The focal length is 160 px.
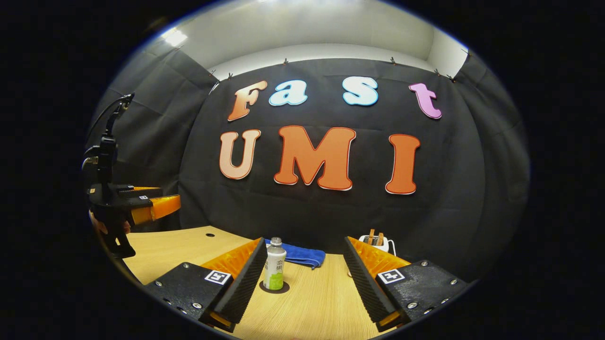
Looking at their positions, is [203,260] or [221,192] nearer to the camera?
[203,260]

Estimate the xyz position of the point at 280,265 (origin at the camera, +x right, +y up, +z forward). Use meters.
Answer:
(-0.058, -0.265, 0.319)

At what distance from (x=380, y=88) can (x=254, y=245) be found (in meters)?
0.888

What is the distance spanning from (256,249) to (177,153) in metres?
1.106

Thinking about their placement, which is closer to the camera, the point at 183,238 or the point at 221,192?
the point at 183,238

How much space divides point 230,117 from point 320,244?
3.181 feet

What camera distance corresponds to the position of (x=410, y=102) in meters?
0.558

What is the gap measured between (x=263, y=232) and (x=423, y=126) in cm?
100.6

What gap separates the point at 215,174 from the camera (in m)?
0.790

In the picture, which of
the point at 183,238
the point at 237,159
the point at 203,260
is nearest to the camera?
the point at 203,260

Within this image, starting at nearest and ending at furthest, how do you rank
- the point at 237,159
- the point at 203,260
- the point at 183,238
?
the point at 203,260 → the point at 183,238 → the point at 237,159

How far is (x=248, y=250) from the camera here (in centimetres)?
11.4

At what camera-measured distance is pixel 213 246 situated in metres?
0.518

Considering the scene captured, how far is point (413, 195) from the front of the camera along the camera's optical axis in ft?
1.735

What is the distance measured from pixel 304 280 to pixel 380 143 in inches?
26.80

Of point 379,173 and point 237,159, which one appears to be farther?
point 237,159

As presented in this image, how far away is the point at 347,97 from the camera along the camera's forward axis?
64.8cm

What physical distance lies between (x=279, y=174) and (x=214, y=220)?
0.547 metres

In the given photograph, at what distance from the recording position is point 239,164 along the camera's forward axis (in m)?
0.757

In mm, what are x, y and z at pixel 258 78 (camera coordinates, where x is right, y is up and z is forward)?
(-318, 765, 839)

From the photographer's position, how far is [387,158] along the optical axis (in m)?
0.576

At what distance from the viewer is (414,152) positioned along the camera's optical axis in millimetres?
539

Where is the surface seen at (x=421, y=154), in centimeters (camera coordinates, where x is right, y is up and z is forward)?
(53.3, 10.1, 53.1)
